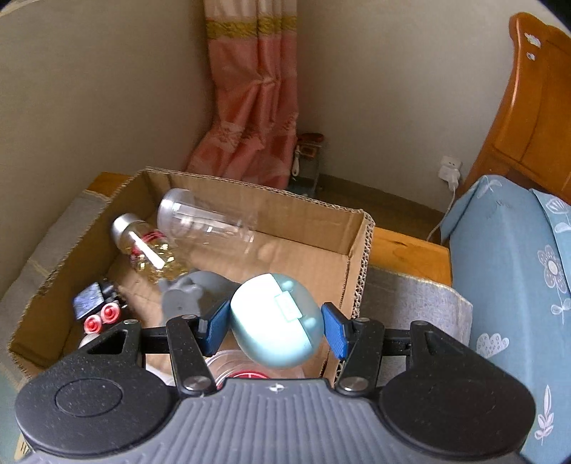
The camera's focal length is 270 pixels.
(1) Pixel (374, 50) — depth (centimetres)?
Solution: 66.3 centimetres
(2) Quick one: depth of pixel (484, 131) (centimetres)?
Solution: 69.3 centimetres
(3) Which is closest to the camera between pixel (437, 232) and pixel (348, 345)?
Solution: pixel (348, 345)
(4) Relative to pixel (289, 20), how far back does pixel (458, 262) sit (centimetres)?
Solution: 18.4 centimetres
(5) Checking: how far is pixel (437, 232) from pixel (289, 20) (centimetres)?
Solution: 86.7 centimetres
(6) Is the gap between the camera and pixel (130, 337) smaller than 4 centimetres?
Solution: no
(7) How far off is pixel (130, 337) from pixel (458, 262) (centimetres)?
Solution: 87.4 centimetres
